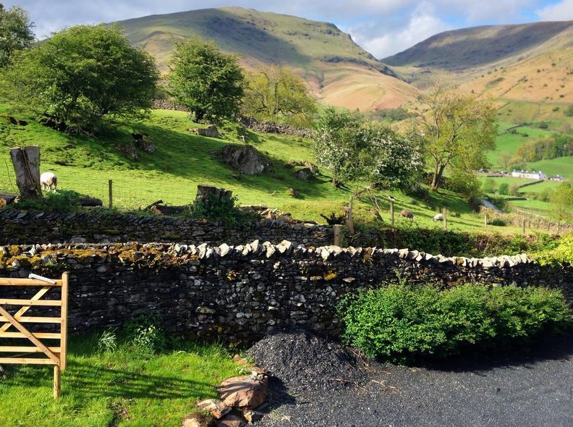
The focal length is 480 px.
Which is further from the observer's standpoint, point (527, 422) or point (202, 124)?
point (202, 124)

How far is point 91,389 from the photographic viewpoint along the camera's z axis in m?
8.61

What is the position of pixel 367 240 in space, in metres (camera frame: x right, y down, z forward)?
(3.03, 1.00, 17.78)

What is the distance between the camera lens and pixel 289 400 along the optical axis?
30.6ft

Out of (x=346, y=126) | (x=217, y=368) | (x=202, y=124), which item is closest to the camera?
(x=217, y=368)

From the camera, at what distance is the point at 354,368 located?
1060cm

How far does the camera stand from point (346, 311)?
11624mm

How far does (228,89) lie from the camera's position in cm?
4531

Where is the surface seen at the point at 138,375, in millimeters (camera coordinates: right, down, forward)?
(-2751, 3018, 9207)

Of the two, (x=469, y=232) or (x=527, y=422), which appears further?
(x=469, y=232)

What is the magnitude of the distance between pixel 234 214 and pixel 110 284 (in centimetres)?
752

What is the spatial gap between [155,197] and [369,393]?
16.2 metres

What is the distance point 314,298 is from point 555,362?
6.29 m

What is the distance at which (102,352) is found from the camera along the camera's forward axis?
9563mm

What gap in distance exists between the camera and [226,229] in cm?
1695

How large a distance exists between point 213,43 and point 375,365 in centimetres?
4340

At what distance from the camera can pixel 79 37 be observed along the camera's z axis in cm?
3397

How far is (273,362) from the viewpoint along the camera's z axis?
10.3m

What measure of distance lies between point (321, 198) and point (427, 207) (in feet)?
30.2

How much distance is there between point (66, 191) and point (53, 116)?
19.9 metres

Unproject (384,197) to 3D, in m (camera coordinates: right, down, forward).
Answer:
(7.00, -1.12, 34.06)

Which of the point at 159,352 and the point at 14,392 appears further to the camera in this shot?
the point at 159,352

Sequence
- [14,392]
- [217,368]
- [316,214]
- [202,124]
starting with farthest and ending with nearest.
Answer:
1. [202,124]
2. [316,214]
3. [217,368]
4. [14,392]
